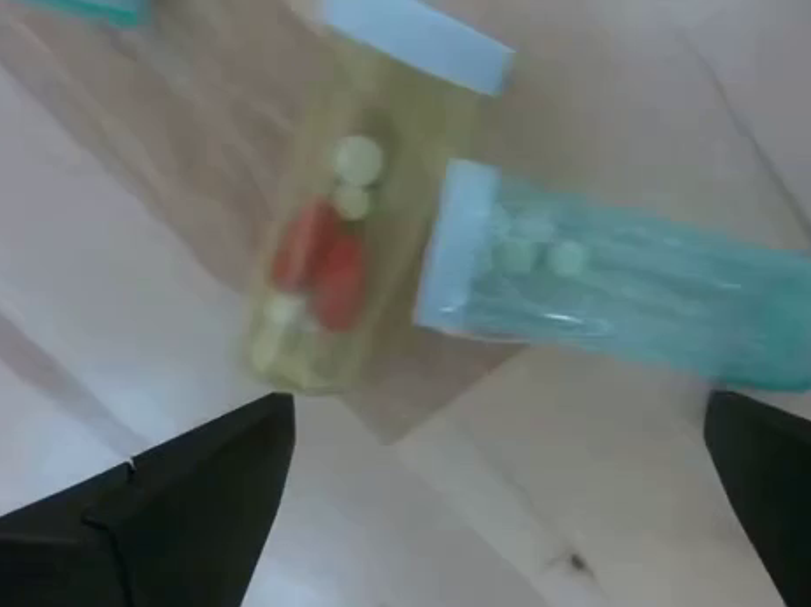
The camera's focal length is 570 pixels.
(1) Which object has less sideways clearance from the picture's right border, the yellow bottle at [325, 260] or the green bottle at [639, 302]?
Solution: The green bottle.
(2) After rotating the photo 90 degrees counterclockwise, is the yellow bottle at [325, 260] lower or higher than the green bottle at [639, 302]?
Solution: Lower.
